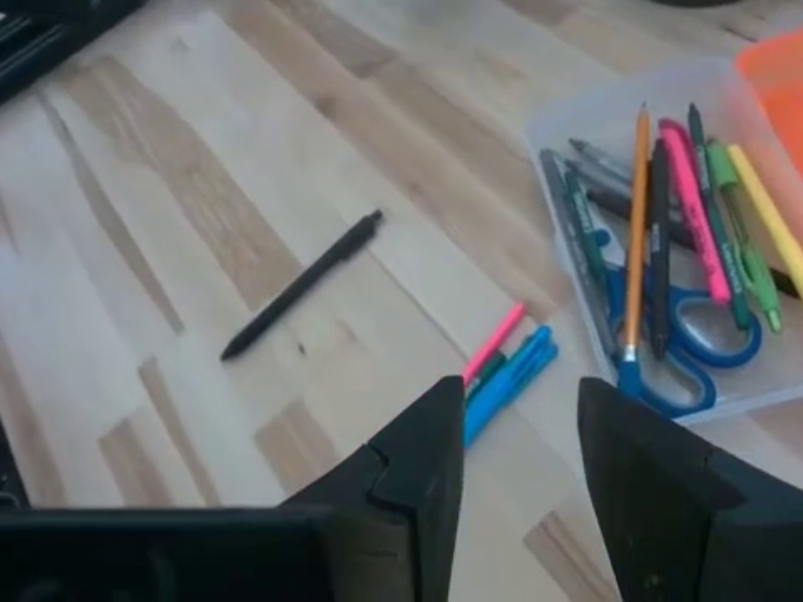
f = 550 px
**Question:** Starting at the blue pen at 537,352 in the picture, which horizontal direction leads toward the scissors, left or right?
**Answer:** Right

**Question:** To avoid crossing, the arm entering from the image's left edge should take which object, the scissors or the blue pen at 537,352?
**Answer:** The blue pen

